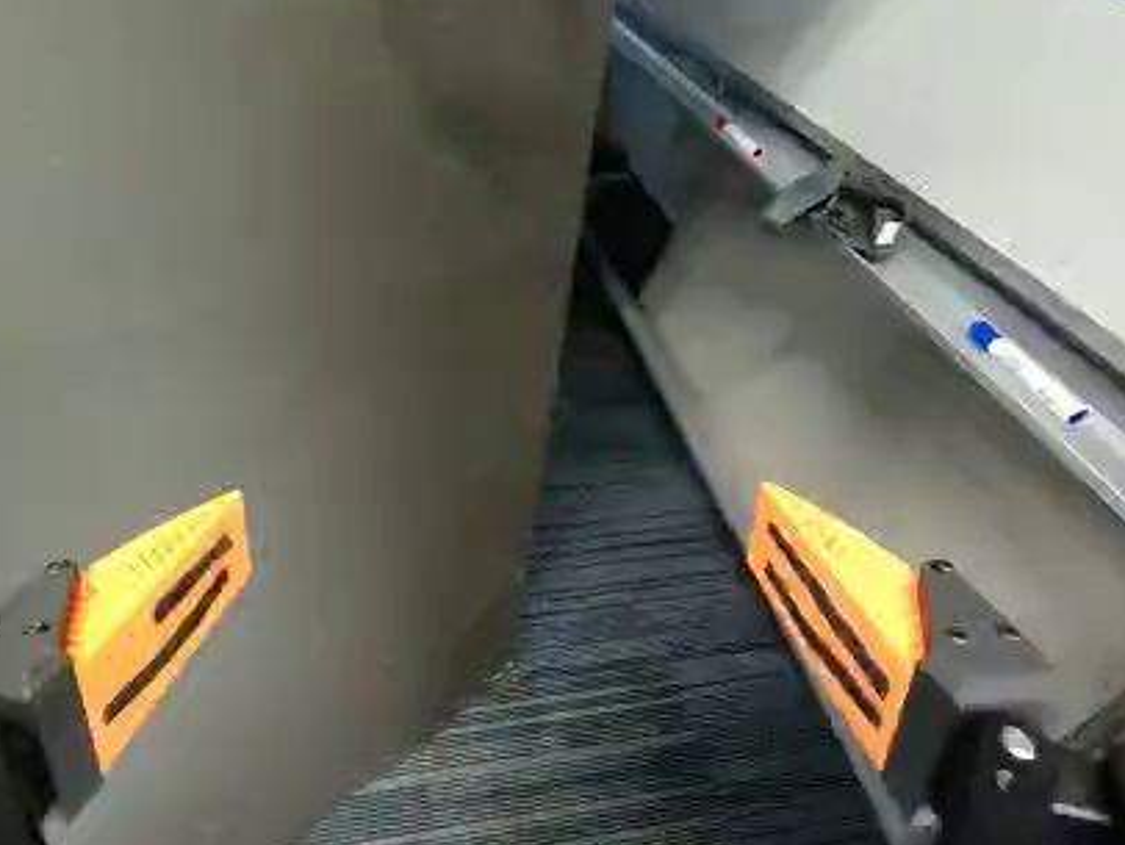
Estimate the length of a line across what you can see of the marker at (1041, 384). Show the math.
True size ≈ 11.5 cm
Edges: (974, 325), (1082, 420)
Apparent size = √((1082 - 974)² + (420 - 325)²) = 144 px
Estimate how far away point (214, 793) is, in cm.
64.7
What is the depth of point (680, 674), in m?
1.02
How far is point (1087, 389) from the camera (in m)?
0.53
